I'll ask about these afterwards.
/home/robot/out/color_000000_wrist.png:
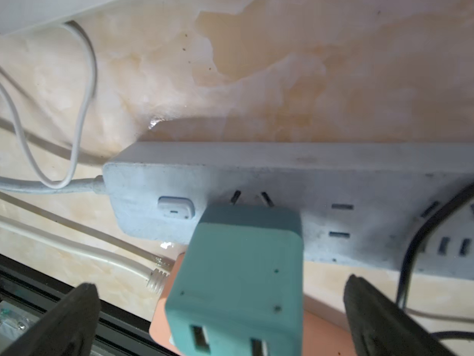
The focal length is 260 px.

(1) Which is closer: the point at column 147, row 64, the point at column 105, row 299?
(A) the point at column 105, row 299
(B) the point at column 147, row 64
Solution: B
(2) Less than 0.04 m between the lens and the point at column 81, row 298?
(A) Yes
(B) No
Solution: B
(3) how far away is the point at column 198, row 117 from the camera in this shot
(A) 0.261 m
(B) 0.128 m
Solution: B
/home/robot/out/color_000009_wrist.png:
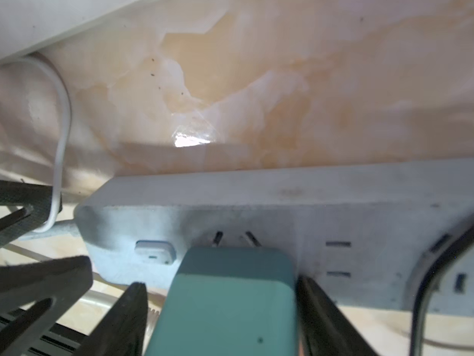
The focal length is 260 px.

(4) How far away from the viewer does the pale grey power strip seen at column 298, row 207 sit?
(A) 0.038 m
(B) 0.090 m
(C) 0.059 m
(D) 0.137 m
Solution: B
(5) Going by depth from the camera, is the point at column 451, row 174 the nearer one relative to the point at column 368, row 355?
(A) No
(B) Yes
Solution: A
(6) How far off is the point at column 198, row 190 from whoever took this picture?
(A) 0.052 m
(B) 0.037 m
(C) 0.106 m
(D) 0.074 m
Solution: C
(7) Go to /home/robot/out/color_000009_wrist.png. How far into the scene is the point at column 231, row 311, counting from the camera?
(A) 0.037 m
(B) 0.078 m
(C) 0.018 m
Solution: B
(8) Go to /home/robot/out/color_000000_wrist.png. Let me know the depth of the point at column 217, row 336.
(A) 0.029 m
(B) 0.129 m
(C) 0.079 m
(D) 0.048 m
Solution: C
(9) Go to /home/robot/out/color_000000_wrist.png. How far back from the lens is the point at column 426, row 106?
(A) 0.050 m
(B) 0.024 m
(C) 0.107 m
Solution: C
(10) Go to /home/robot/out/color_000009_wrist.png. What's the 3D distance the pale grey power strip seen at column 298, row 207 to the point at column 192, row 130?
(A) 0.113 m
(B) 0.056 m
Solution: B
